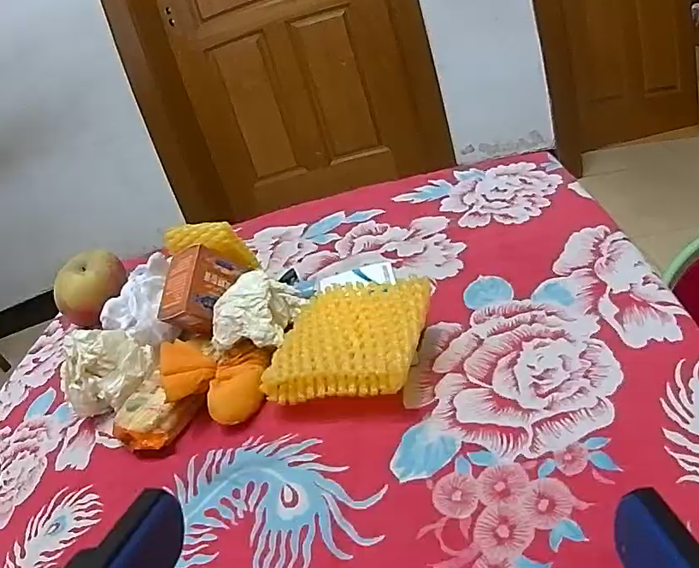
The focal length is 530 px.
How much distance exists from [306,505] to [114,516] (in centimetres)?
11.3

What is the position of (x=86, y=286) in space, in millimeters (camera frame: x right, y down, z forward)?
(-236, -3, 430)

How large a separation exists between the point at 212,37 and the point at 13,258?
1247 mm

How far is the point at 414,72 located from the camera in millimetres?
1584

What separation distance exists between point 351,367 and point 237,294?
3.65 inches

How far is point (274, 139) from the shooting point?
6.315ft

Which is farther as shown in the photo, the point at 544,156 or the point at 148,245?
the point at 148,245

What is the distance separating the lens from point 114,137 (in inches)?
67.24

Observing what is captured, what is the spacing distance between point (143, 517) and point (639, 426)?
199 millimetres

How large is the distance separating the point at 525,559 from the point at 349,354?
126 mm

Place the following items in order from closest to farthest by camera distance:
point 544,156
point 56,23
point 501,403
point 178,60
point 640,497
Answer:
point 640,497 → point 501,403 → point 544,156 → point 56,23 → point 178,60

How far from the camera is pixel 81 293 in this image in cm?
42.8

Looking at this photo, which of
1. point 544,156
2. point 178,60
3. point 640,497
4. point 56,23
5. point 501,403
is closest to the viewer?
point 640,497

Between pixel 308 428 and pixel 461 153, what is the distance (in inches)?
63.14

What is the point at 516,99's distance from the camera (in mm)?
1616

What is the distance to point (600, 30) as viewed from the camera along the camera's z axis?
66.99 inches

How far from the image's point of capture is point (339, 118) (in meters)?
1.873

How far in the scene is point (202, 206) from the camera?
73.22 inches

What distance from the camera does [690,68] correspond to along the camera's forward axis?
1.818 m

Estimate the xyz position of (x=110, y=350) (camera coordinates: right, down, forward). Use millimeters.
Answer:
(-154, 39, 310)

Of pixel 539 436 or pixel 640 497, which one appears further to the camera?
pixel 539 436

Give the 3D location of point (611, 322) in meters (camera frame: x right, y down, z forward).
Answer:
(0.142, 0.019, 0.260)

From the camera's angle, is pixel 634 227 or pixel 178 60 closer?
pixel 634 227
